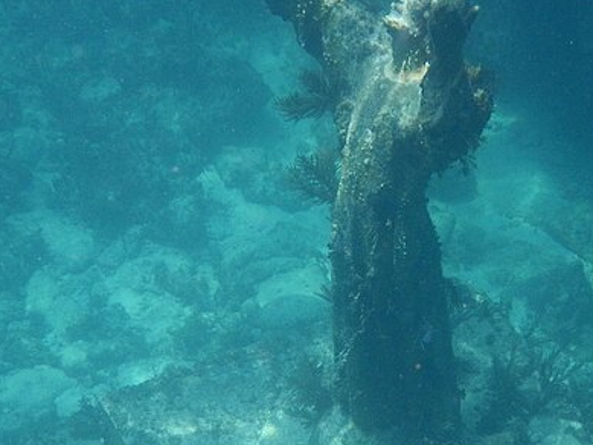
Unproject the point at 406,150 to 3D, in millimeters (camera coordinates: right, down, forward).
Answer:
(792, -494, 5311)

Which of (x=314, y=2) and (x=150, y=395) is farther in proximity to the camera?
(x=150, y=395)

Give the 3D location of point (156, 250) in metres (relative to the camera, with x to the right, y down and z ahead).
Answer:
(-3.56, 0.79, 18.42)

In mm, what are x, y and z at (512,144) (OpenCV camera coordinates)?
(5329, -1840, 18127)

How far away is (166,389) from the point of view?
28.4 feet

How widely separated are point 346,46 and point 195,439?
446 centimetres

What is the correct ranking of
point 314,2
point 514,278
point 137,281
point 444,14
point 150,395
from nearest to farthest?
point 444,14
point 314,2
point 150,395
point 514,278
point 137,281

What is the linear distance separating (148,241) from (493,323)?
38.3ft

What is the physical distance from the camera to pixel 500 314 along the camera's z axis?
9.23 metres

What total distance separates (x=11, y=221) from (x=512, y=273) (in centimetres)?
1315

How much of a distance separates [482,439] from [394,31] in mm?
4195

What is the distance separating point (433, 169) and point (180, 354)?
10637 mm

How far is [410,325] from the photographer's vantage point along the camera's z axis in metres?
6.10

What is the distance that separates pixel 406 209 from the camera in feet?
18.6

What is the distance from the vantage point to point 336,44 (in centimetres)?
662

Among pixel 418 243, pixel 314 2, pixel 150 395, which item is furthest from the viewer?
pixel 150 395

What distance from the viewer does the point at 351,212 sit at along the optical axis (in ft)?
18.9

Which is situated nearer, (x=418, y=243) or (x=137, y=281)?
(x=418, y=243)

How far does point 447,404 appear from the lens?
662 cm

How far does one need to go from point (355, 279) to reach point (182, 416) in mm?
3434

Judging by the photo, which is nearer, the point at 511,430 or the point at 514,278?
the point at 511,430

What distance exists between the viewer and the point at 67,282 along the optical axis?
1786 centimetres

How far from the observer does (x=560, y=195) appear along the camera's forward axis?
16.4 meters
